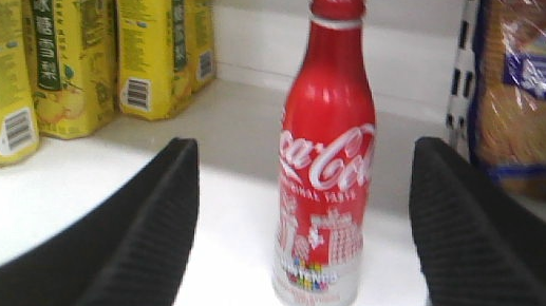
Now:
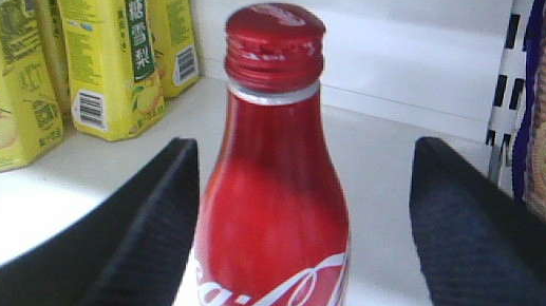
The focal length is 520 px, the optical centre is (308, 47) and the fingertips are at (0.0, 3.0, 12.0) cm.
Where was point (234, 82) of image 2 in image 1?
[316, 15]
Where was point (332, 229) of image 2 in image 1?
[368, 108]
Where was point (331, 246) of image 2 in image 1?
[368, 118]
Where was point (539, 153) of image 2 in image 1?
[485, 114]
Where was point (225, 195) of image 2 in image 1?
[307, 85]
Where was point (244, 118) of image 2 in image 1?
[320, 37]
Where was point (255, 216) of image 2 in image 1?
[326, 95]
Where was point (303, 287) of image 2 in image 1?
[353, 140]
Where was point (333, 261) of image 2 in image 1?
[369, 126]
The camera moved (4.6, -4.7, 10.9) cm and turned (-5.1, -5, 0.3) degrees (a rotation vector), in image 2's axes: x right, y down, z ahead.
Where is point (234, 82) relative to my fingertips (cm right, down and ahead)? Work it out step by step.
Same point in image 1: (316, 15)
Lens distortion: small
Without the rotation = (316, 15) rotated by (5.1, 5, -0.3) degrees = (362, -32)
Parallax in x = 362 − 234 = 128 px
Pixels from centre = 362 − 308 = 54 px
Depth = (focal length × move right − pixels from centre × move ahead) ÷ parallax = (520 × 4.6 − 54 × 10.9) ÷ 128 = (2392 − 588.6) ÷ 128 = 1803.4 ÷ 128 = 14.1 cm
Right of the camera = (x − centre x) × depth ÷ focal length = (234 − 308) × 14.1 ÷ 520 = -2.0 cm
Down from the camera = (y − centre y) × depth ÷ focal length = (82 − 47) × 14.1 ÷ 520 = 0.9 cm
Offset = (right, down, depth) − fingertips = (-2.0, 0.9, 14.1) − (0.0, 3.0, 12.0) = (-2.0, -2.1, 2.1) cm
Between the fingers? no
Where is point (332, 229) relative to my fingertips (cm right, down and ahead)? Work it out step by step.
Same point in image 1: (368, 108)
Lens distortion: small
Without the rotation = (368, 108) rotated by (5.1, 5, -0.3) degrees = (414, 62)
Parallax in y = 62 − 229 = -167 px
Pixels from centre = 62 − 47 = 15 px
Depth = (focal length × move down − pixels from centre × move ahead) ÷ parallax = (520 × (-4.7) − 15 × 10.9) ÷ (-167) = (-2444 − 163.5) ÷ (-167) = -2607.5 ÷ (-167) = 15.6 cm
Right of the camera = (x − centre x) × depth ÷ focal length = (332 − 308) × 15.6 ÷ 520 = 0.7 cm
Down from the camera = (y − centre y) × depth ÷ focal length = (229 − 47) × 15.6 ÷ 520 = 5.5 cm
Offset = (right, down, depth) − fingertips = (0.7, 5.5, 15.6) − (0.0, 3.0, 12.0) = (0.7, 2.5, 3.6) cm
Between the fingers? no
